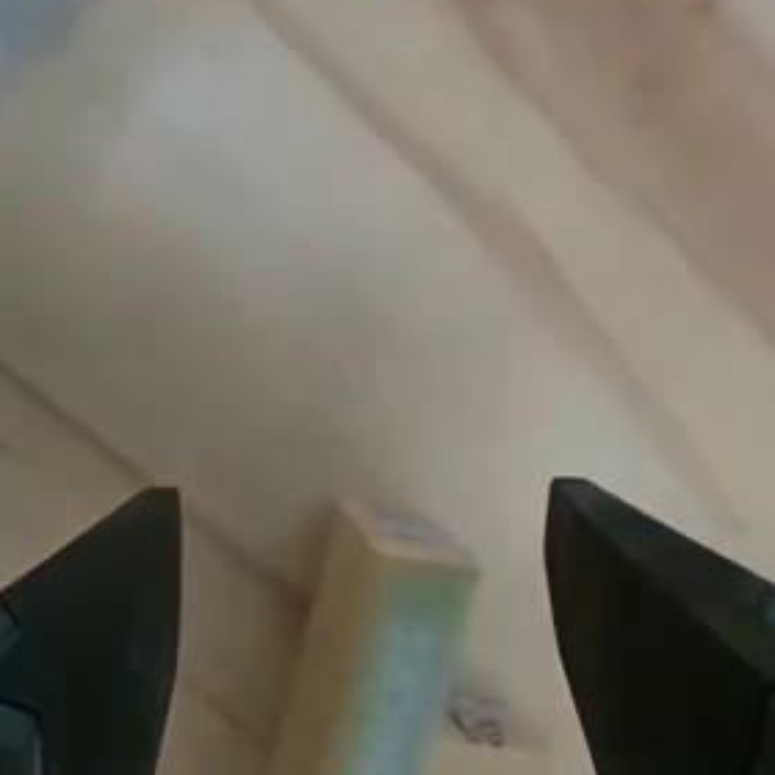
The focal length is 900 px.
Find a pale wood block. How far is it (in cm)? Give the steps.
Location: (380, 676)
Edge pixels: (295, 681), (436, 719)
Size in the image = √((436 − 295)² + (719 − 681)²) = 146 px
Physical size ≈ 2.1 cm
Depth = focal length × physical size / size in the image = 900 × 2.1 / 146 = 12.9 cm
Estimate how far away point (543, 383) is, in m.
0.136
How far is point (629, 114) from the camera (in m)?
0.132
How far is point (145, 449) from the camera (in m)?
0.130
